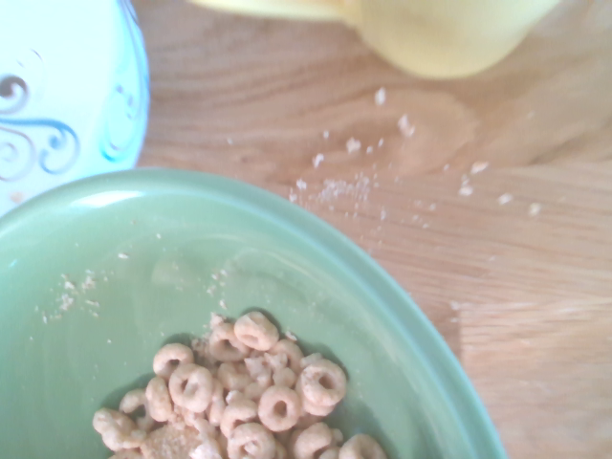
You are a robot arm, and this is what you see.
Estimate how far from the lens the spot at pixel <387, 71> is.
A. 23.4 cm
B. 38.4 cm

A.

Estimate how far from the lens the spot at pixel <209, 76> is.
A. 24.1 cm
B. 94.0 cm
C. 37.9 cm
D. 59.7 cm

A.

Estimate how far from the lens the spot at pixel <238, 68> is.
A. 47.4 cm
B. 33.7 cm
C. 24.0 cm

C.

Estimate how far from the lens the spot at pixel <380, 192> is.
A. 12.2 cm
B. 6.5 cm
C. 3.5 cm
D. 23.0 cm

D.

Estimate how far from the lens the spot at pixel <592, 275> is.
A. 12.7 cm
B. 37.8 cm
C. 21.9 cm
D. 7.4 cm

C.

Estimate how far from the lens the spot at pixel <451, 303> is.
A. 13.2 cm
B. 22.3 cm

B.

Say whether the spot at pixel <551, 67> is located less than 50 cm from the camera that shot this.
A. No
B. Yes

B.

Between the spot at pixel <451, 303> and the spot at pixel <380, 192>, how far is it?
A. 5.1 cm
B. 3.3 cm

A.

